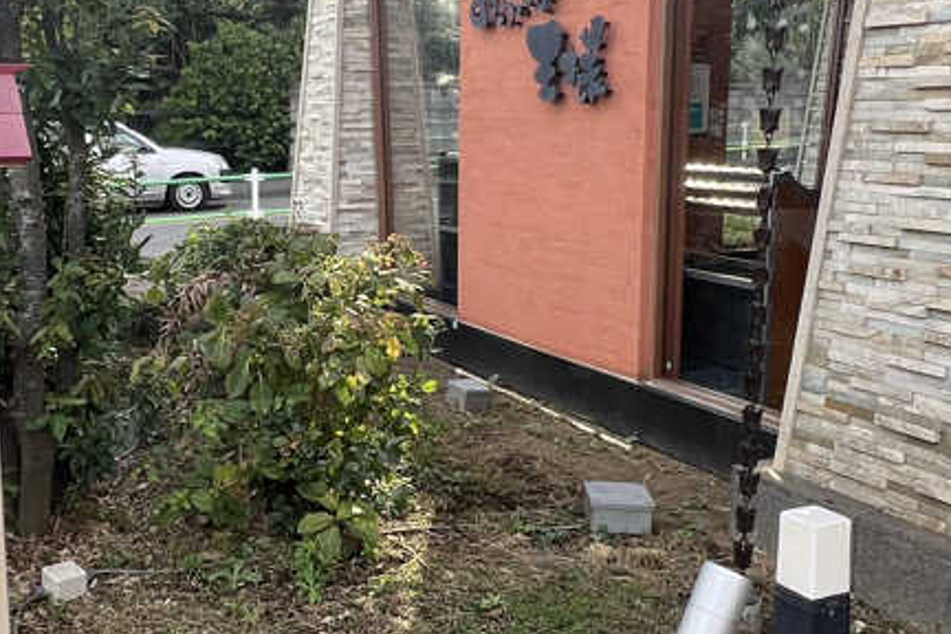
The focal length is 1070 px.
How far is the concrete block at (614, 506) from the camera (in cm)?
403.5
